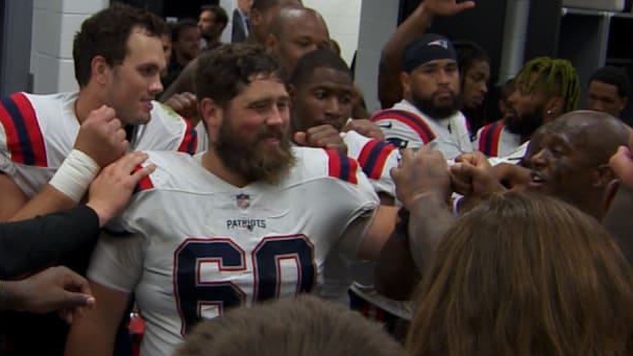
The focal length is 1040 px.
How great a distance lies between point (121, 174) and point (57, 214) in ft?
0.77

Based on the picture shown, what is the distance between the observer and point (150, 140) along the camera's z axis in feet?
10.8

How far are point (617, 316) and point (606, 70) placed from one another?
5088mm

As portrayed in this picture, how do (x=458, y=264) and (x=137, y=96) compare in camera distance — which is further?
(x=137, y=96)

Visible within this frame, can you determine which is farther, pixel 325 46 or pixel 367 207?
pixel 325 46

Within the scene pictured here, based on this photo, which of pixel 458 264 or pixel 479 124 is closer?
pixel 458 264

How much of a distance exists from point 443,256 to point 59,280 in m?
1.04

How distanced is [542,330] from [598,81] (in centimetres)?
508

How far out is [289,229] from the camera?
258 centimetres

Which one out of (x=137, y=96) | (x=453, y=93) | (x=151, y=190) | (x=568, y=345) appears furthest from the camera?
(x=453, y=93)

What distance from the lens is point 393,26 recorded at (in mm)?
7522

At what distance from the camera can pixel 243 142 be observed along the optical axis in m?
2.59

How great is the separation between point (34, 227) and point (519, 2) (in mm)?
5337

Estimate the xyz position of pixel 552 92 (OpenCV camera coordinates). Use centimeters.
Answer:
(111, -41, 510)

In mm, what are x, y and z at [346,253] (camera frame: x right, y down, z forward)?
(79, 202, 2805)

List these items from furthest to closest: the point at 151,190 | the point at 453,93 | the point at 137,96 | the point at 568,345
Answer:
the point at 453,93 > the point at 137,96 > the point at 151,190 > the point at 568,345

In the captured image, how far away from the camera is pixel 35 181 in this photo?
9.65ft

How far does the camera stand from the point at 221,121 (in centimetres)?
263

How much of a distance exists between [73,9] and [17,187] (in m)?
2.77

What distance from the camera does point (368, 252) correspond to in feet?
8.96

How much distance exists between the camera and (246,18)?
819cm

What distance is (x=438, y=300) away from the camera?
142 centimetres

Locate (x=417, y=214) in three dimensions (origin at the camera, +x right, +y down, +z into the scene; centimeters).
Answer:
(22, 8, 232)
